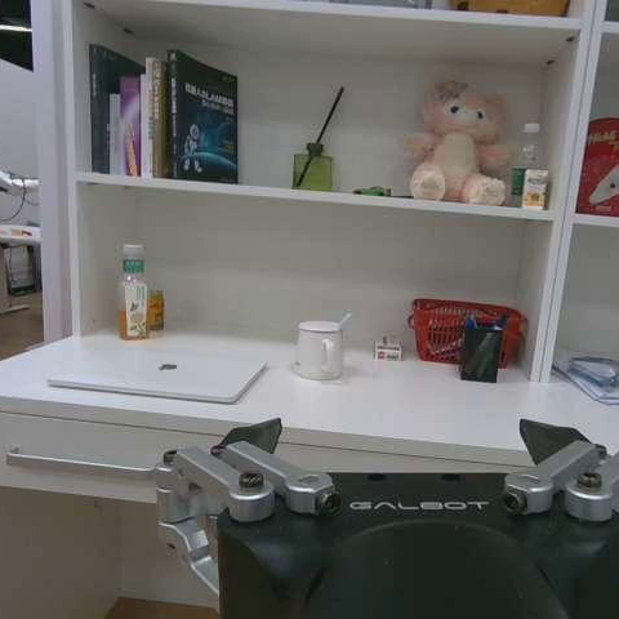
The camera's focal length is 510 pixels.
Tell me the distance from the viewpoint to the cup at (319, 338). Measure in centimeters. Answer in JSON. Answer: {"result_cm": 92.1}
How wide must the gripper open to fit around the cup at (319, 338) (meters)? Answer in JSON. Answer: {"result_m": 0.085}
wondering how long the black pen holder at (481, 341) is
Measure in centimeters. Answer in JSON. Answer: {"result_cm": 11.2}
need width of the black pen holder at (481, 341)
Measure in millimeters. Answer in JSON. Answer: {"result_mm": 77}
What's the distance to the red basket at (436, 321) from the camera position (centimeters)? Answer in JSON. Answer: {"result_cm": 108.5}
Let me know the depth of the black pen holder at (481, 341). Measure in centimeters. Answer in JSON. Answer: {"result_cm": 99.2}
